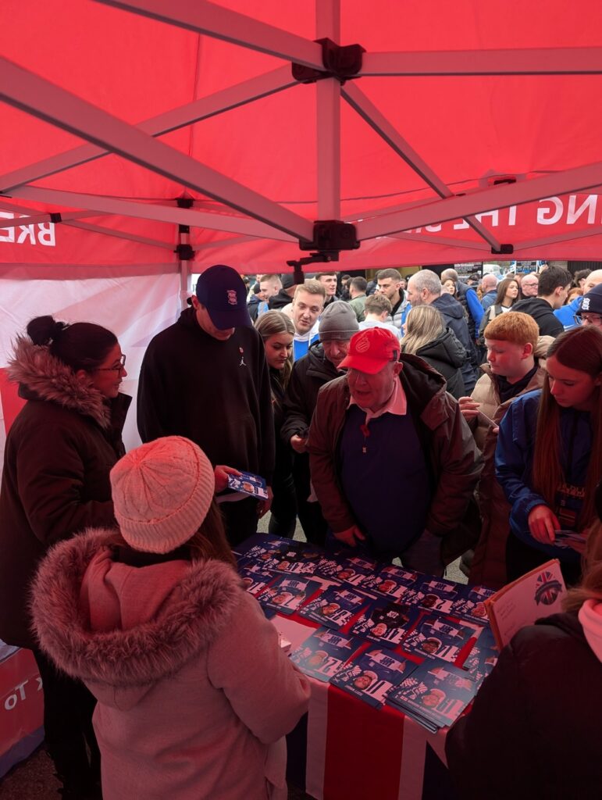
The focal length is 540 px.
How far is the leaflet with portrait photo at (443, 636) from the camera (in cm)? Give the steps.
Edge pixels: (410, 631), (471, 649)
Actual size: about 20.4 cm
Size in pixels = sqrt((471 - 410)^2 + (649 - 631)^2) = 64 px
Depth = focal length * actual size / size in pixels = 540 * 20.4 / 64 = 172.1 cm
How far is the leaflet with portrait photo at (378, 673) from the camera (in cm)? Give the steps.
Edge pixels: (391, 650), (353, 696)
Actual size: about 17.6 cm
Size in pixels = sqrt((391 - 353)^2 + (696 - 650)^2) = 60 px
Depth = focal length * actual size / size in pixels = 540 * 17.6 / 60 = 158.4 cm
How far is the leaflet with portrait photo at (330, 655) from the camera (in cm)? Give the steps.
Edge pixels: (309, 677), (352, 637)
Actual size: about 18.5 cm
Size in pixels = sqrt((352 - 309)^2 + (677 - 637)^2) = 59 px
Depth = focal length * actual size / size in pixels = 540 * 18.5 / 59 = 169.3 cm
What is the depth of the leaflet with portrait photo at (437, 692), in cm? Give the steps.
Edge pixels: (404, 678), (461, 713)
Actual size: about 18.7 cm
Size in pixels = sqrt((461 - 404)^2 + (713 - 678)^2) = 67 px
Depth = focal length * actual size / size in pixels = 540 * 18.7 / 67 = 150.7 cm
